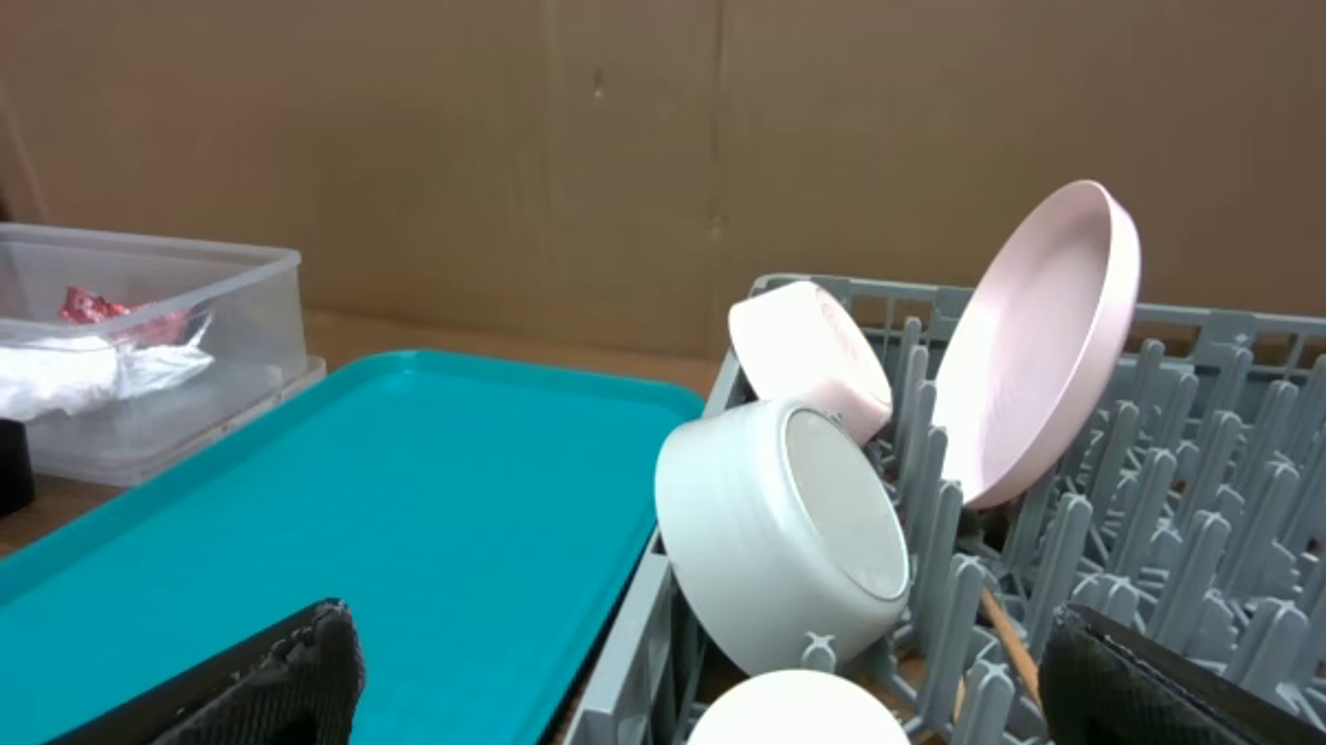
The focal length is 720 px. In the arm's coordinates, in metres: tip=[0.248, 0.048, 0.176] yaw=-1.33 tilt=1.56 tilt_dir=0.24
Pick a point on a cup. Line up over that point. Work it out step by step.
Cup: at (803, 724)
Going straight down, the gripper lands: below the image
Offset right in the image: about 0.029 m
Offset up in the image: about 0.051 m
Image right, in the arm's axes = (cos(yaw), sin(yaw)) = (cos(-1.33), sin(-1.33)) = (0.238, -0.971)
Image up, in the arm's axes = (-sin(yaw), cos(yaw)) = (0.971, 0.238)
Move = offset right * image right + offset up * image up = 0.029 * (0.238, -0.971) + 0.051 * (0.971, 0.238) = (0.056, -0.016) m
Target = tip + move = (0.248, 0.048) + (0.056, -0.016) = (0.304, 0.032) m
Distance to move = sqrt(0.056^2 + (-0.016)^2) = 0.058 m
Lined up already (within 0.02 m)? 0.058 >= 0.02, so no
